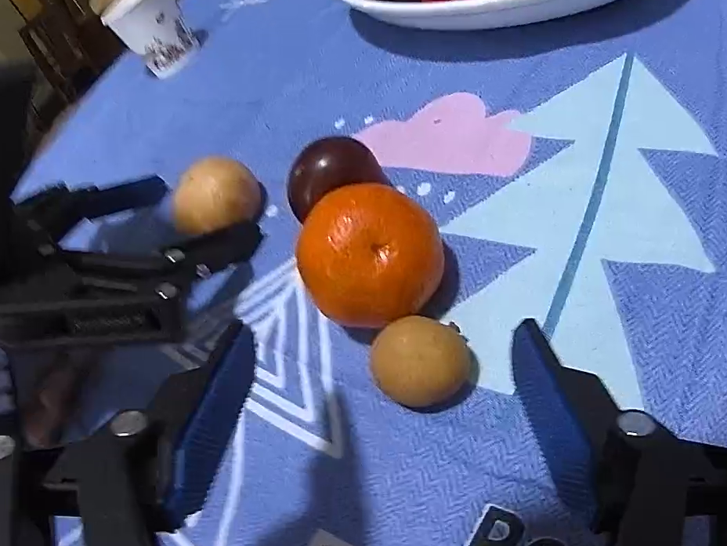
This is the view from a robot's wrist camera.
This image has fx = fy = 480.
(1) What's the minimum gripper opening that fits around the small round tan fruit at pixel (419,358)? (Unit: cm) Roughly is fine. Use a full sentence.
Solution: The small round tan fruit at pixel (419,358) measures 3 cm across.
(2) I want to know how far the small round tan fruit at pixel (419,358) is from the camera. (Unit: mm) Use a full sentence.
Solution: In camera coordinates, the small round tan fruit at pixel (419,358) has a depth of 130 mm.
